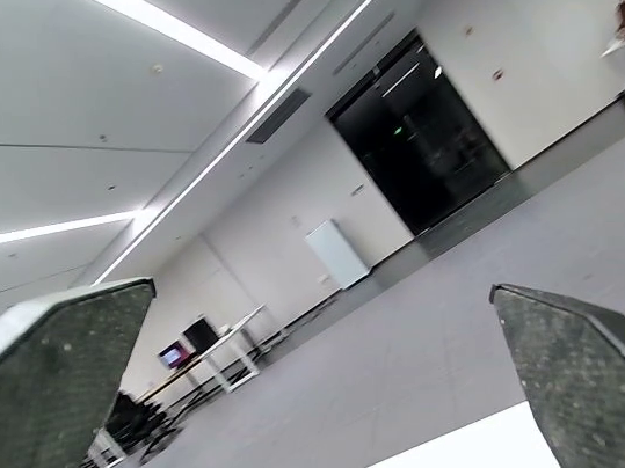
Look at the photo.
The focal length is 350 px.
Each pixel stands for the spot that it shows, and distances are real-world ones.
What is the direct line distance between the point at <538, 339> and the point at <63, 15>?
Estimated: 98.0 inches.
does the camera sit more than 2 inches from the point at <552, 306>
Yes.
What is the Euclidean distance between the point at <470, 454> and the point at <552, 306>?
It comes to 15.6 inches.
